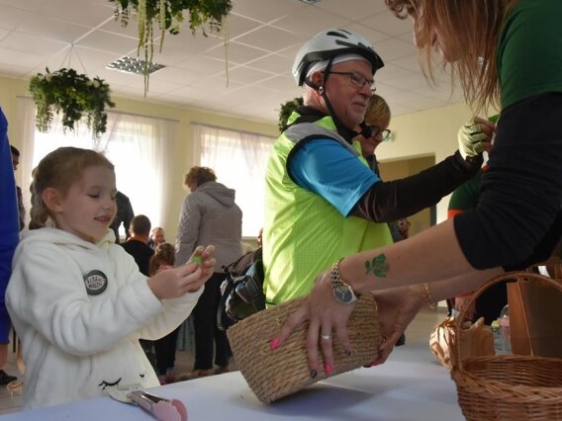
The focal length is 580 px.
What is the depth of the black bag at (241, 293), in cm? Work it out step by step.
Edges: (261, 246), (219, 328)
Real size ≈ 29.7 cm
Size in the image = √((261 - 219)² + (328 - 246)²) = 92 px
Depth = focal length · real size / size in the image = 580 · 29.7 / 92 = 187.2 cm
